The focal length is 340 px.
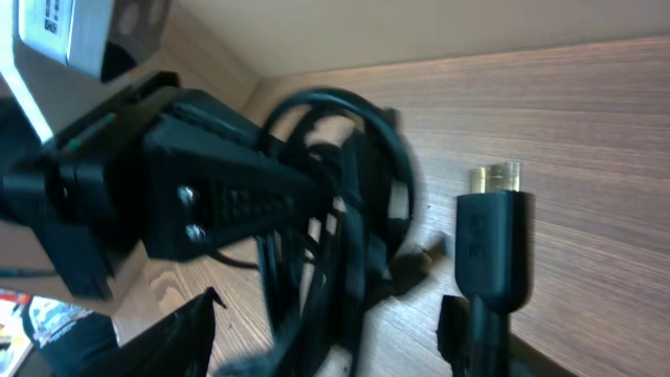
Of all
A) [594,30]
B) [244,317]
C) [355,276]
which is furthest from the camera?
[244,317]

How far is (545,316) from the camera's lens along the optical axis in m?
0.300

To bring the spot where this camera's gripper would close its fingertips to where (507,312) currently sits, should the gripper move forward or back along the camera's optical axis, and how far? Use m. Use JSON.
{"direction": "back", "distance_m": 0.024}

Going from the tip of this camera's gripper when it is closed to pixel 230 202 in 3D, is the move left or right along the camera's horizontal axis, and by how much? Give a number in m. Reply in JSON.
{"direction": "left", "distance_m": 0.044}

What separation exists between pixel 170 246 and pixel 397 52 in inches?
22.10

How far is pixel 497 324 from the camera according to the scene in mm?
71

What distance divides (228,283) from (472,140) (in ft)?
1.593

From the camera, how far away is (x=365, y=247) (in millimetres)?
135

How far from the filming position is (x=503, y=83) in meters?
0.452

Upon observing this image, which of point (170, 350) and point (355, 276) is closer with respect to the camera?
point (170, 350)

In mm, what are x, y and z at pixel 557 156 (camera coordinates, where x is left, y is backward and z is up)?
(-242, -360, 33)

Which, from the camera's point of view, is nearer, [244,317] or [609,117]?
[609,117]

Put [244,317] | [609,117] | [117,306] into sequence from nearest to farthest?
[609,117], [244,317], [117,306]

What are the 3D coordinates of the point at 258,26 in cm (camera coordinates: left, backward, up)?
(16.6, -76.5, 36.5)

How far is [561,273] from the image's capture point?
0.308 m

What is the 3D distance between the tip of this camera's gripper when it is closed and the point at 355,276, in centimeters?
4.0

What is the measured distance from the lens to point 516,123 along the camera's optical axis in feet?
1.347

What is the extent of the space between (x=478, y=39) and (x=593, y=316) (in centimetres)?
37.9

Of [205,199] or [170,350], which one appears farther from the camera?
[205,199]

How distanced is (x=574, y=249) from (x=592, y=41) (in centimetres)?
26.2

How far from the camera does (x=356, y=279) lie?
13.4 centimetres

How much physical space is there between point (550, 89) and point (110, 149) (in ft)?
1.498

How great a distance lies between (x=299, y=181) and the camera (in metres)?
0.145

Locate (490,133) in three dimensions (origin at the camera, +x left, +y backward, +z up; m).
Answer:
(-0.201, -0.427, 0.069)

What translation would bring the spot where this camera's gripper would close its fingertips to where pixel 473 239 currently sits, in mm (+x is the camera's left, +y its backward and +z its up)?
(-33, 16, 23)

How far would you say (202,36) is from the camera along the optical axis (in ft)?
2.965

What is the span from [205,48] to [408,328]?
34.25 inches
